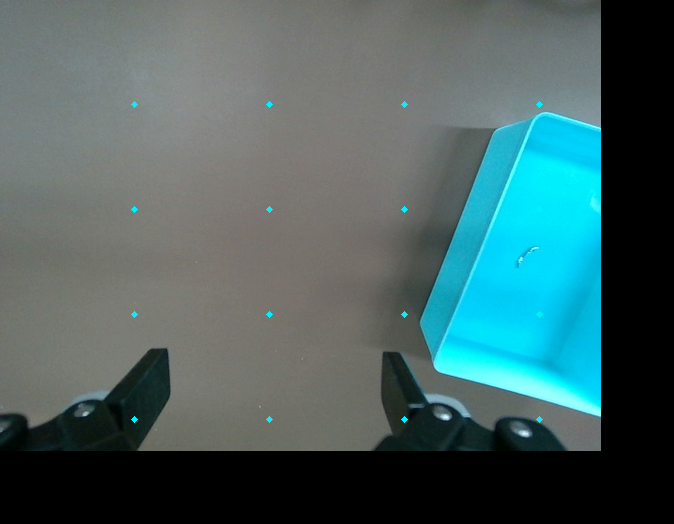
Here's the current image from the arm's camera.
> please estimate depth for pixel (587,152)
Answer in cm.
45.9
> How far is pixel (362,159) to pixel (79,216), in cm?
41.4
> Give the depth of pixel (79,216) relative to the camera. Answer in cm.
52.2
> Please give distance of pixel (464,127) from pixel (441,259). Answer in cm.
18.6
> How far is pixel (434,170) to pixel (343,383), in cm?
35.1
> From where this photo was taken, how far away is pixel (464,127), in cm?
48.6
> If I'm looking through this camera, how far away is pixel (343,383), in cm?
56.8
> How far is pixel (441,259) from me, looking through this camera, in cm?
52.4
